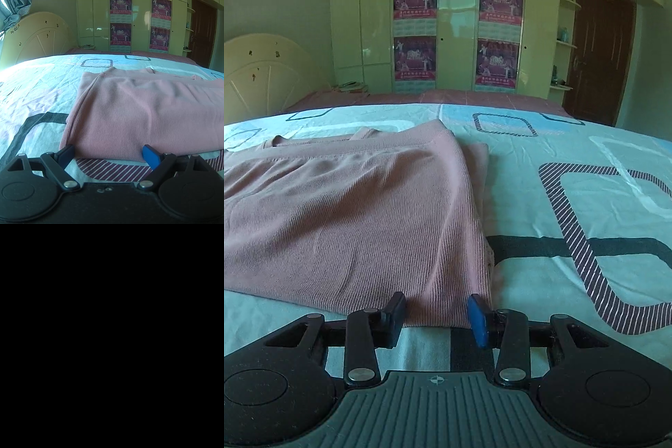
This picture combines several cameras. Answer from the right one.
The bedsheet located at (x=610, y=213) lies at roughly 249 mm from the camera.
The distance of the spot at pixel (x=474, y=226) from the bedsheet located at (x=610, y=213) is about 172 mm.
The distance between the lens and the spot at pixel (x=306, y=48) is 1457 mm.
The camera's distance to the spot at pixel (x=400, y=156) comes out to 268 mm.
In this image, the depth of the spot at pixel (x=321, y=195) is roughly 208 mm.
